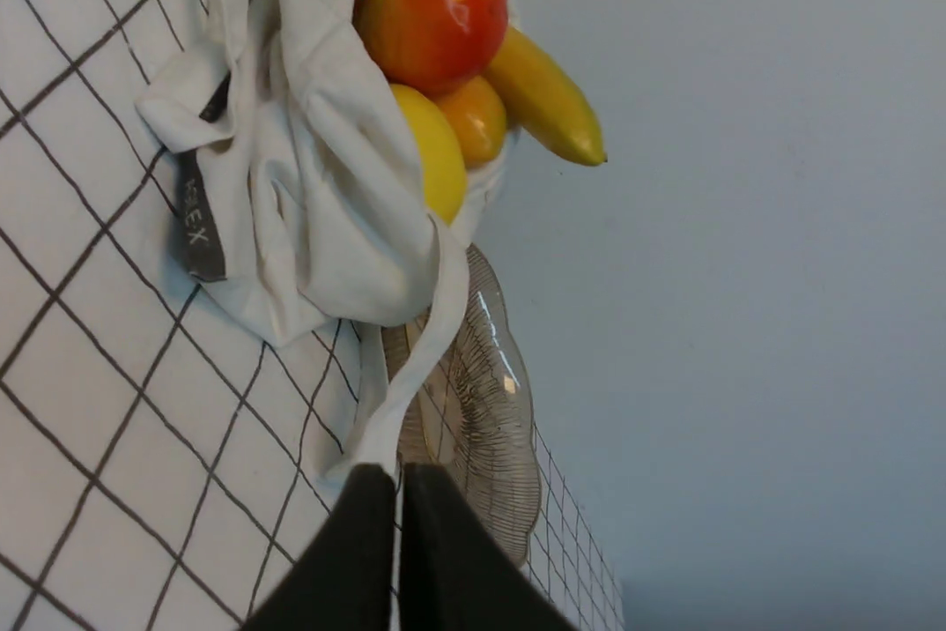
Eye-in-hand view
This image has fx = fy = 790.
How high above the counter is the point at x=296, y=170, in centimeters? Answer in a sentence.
Its height is 4cm.
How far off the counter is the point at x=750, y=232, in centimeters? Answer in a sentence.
Its height is 23cm.
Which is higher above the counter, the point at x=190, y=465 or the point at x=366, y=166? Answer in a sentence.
It's the point at x=366, y=166.
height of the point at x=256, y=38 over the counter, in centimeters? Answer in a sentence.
Its height is 2cm.
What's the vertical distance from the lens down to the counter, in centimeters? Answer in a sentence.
The camera is at 20cm.
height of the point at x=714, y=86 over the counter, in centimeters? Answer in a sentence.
It's 22cm up.
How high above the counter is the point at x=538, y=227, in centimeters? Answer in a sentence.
Its height is 8cm.
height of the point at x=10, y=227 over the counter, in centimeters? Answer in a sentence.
Its height is 0cm.
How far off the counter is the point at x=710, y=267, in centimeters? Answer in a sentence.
It's 19cm up.
